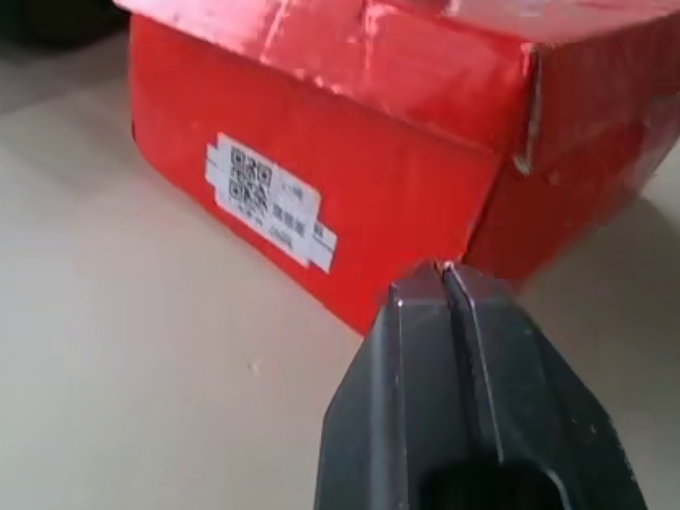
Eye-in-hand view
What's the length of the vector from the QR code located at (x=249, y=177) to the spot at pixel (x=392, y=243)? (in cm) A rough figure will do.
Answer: 6
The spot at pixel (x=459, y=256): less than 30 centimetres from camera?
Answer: yes
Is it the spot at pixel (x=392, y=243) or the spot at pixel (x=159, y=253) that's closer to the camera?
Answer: spot at pixel (x=392, y=243)
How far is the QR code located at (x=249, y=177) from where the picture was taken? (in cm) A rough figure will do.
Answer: 21
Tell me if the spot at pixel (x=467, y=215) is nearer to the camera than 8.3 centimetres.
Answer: no
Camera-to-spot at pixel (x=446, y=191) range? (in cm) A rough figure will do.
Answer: 16
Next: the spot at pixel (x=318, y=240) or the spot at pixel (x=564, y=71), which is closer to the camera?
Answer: spot at pixel (x=564, y=71)
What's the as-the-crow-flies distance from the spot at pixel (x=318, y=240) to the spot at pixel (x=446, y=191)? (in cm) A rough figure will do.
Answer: 5
